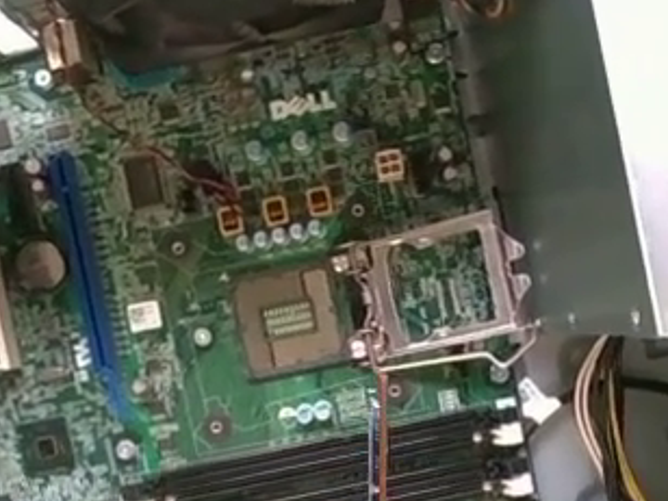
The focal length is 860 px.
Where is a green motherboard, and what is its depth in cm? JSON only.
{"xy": [170, 215], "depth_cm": 34.9}
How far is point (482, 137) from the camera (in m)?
0.351
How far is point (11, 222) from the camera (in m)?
0.345
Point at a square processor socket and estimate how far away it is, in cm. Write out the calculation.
Location: (285, 309)
Edge pixels: (280, 269), (300, 369)
Span in pixels = √((300 - 280)² + (369 - 269)²) = 102 px
Physical span ≈ 4.1 cm
Distance from the camera = focal length × physical span / span in pixels = 860 × 4.1 / 102 = 34.6 cm
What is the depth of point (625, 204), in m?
0.211
